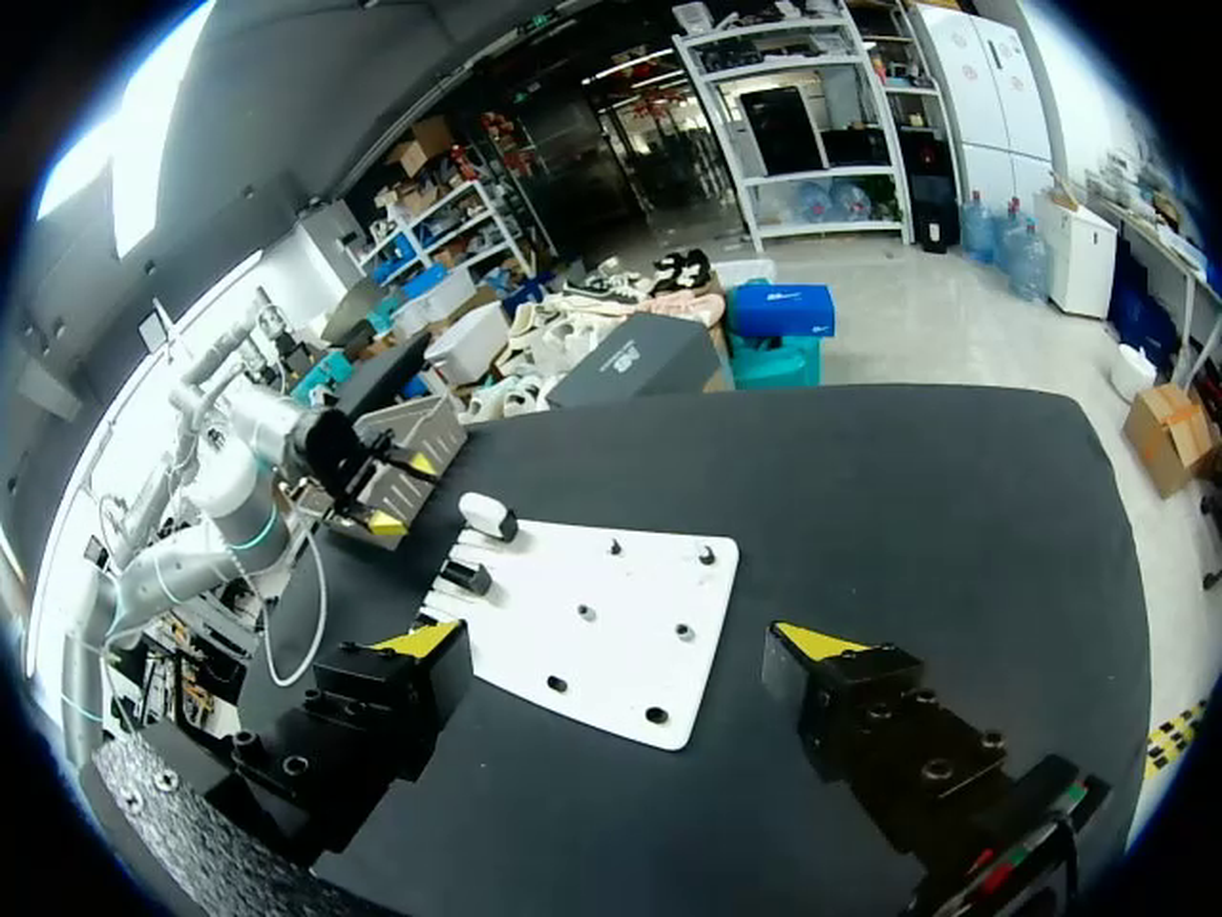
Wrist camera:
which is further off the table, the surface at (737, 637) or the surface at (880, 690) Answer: The surface at (880, 690).
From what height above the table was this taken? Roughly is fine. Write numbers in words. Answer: Twenty-seven centimetres.
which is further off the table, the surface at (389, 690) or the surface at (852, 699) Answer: The surface at (389, 690).
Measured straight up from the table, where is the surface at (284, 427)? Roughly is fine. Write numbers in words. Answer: Twenty-two centimetres.
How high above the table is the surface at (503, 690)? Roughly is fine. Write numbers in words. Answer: Zero centimetres.
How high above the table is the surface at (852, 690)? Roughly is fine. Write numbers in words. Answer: Eighteen centimetres.
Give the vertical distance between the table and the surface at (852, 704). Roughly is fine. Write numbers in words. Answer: Eighteen centimetres.
